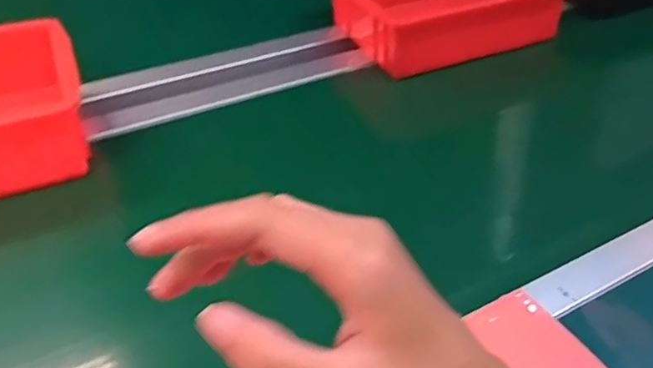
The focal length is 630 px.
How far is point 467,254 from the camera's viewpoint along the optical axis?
1.328m

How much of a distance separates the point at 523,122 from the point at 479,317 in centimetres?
66.2

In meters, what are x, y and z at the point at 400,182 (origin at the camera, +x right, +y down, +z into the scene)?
(0.150, -0.003, 1.243)

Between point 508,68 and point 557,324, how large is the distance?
57.3 cm

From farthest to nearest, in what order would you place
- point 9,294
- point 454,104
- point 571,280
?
point 454,104, point 9,294, point 571,280

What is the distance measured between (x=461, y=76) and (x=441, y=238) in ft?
1.397

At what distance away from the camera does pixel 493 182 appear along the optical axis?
1.210m

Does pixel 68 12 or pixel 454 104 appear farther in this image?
pixel 68 12

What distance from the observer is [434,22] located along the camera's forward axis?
2.460 ft

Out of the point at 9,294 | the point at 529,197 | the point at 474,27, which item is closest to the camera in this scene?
the point at 9,294

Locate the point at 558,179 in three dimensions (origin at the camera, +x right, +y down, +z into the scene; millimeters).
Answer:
(449, -8, 1170)

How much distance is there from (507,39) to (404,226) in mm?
564

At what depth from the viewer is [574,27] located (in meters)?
0.857

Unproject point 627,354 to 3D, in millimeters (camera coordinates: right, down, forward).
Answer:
(237, 135, 470)

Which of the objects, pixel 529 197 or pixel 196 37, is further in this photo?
pixel 196 37

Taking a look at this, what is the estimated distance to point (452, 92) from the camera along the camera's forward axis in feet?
3.399

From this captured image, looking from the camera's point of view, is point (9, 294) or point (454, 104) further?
point (454, 104)

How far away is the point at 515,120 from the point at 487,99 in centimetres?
7.3

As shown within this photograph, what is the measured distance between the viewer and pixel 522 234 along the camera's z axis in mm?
1281

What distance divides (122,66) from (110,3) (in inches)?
6.83

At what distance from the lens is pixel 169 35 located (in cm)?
178.4

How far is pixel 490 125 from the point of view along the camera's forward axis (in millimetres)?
1092

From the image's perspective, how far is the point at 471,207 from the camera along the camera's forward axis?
49.65 inches
